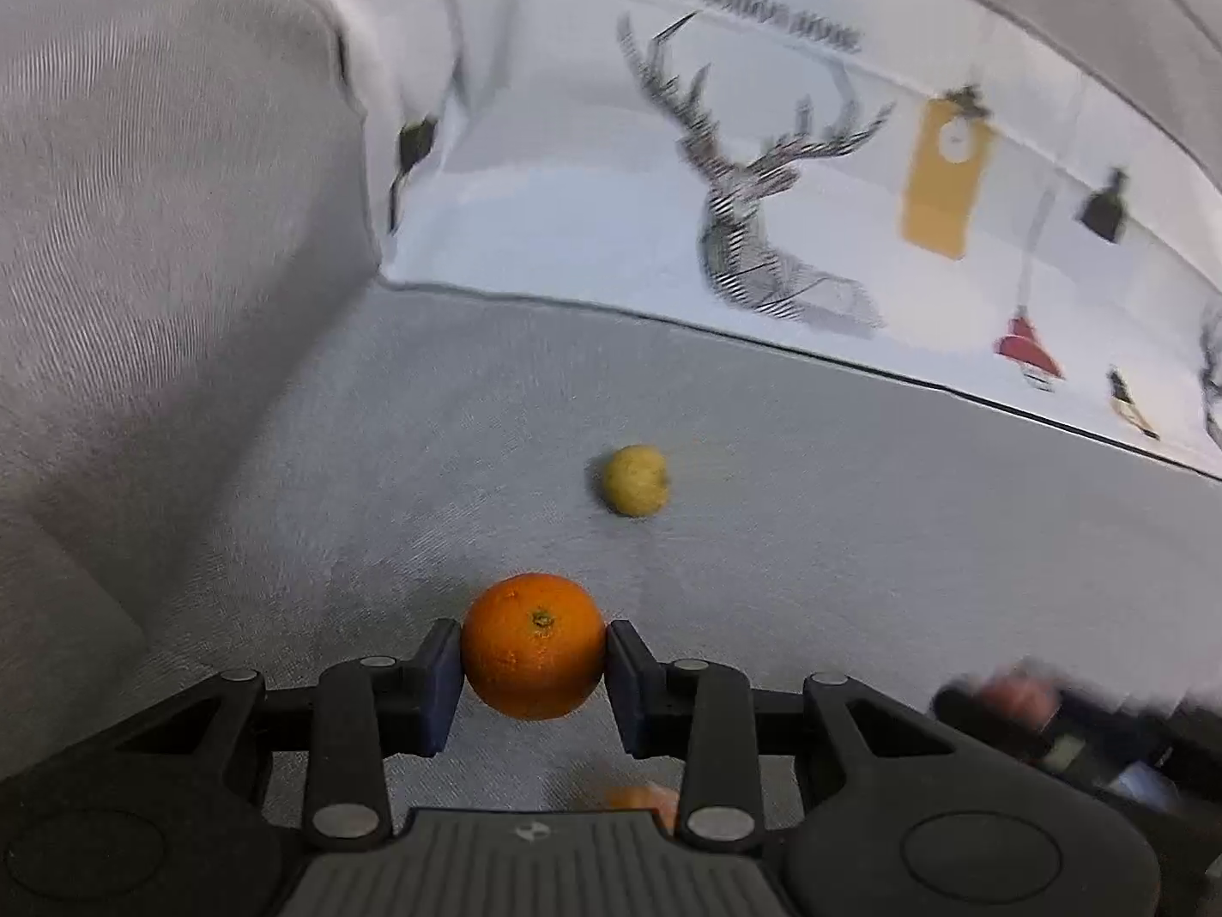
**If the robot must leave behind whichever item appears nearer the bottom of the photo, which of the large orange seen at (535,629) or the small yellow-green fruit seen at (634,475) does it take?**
The small yellow-green fruit

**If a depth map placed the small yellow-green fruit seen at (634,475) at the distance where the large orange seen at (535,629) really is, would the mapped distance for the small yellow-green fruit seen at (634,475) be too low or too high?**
Too low

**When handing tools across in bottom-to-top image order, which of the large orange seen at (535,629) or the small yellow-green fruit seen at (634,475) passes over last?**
The small yellow-green fruit

